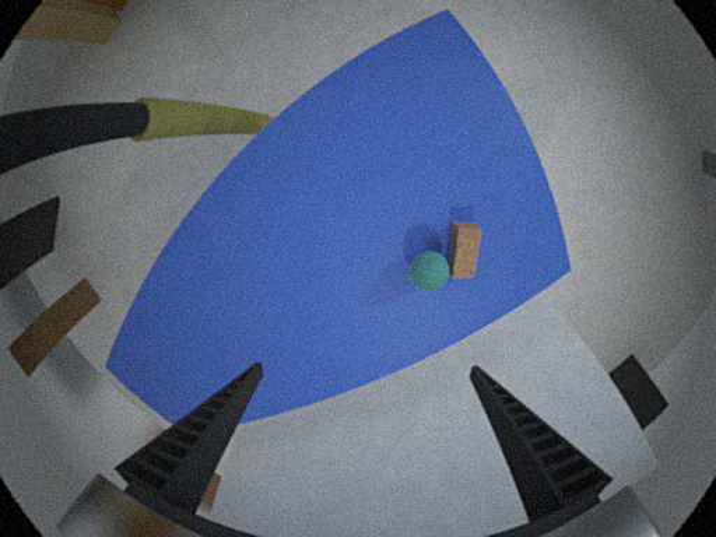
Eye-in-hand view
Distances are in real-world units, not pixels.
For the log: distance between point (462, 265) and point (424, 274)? 8 centimetres
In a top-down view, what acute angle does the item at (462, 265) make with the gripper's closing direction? 88°
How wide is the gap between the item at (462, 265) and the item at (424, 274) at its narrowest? 1 centimetre
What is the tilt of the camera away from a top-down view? 28°
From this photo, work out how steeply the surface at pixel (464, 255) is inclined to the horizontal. 0°
